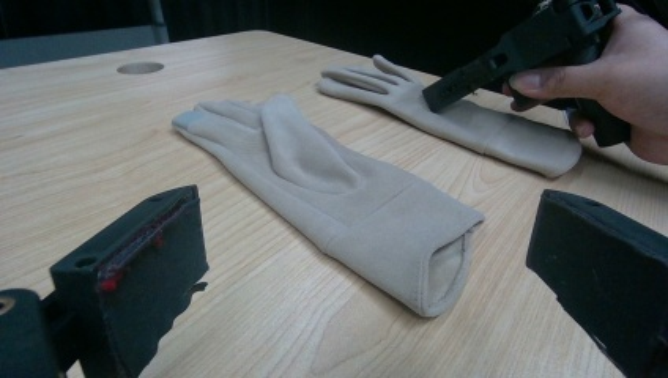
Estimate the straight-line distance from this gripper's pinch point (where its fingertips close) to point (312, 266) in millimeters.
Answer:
67

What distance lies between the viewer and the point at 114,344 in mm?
62

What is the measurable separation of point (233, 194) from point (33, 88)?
0.914ft

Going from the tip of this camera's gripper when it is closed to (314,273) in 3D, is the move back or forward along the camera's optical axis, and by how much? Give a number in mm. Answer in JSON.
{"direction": "forward", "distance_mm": 53}

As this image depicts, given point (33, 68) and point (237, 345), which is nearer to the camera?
point (237, 345)

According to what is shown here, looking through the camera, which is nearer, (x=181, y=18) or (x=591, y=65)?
(x=591, y=65)

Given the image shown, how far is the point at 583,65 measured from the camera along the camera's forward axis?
0.760ft

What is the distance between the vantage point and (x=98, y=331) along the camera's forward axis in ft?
0.20

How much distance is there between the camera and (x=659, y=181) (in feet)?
0.83

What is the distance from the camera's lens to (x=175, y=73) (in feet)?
1.28

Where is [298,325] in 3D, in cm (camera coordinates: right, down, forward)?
(-1.5, 5.7, 14.3)

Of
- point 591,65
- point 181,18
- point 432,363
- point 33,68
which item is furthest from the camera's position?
point 181,18

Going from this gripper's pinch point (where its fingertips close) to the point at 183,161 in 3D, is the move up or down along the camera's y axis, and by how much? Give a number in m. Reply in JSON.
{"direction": "up", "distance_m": 0.027}

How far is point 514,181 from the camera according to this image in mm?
243

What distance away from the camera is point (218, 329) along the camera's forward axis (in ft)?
0.46

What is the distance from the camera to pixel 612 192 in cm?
23.8

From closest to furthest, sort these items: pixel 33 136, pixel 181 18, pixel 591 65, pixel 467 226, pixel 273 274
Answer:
pixel 273 274 < pixel 467 226 < pixel 591 65 < pixel 33 136 < pixel 181 18

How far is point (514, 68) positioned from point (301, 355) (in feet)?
0.77

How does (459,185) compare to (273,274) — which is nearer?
(273,274)

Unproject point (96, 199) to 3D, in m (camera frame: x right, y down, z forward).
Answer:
(-0.141, 0.006, 0.201)

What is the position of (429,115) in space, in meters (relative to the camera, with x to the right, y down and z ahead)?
(0.084, -0.065, 0.302)

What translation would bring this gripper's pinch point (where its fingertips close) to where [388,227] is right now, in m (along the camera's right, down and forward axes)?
(0.021, 0.014, 0.082)

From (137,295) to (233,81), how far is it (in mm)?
349

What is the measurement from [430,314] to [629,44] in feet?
0.73

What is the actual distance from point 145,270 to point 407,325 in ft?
0.36

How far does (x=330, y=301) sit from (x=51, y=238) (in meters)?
0.15

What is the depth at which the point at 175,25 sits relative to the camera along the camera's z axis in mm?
1056
